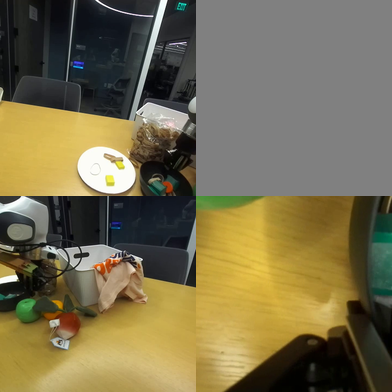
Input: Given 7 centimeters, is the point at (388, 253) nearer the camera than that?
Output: no
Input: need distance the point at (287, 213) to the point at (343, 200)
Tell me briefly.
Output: Looks like 3.4 centimeters.
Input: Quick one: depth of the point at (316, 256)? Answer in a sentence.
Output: It's roughly 18.1 centimeters from the lens.
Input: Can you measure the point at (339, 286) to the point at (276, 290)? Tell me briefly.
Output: roughly 4.0 centimeters
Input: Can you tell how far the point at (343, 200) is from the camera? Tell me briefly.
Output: Depth: 17.2 centimeters.
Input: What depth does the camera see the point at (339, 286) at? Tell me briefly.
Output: Roughly 19.1 centimeters.
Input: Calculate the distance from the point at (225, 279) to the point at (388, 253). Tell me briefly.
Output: Roughly 9.1 centimeters in a straight line.
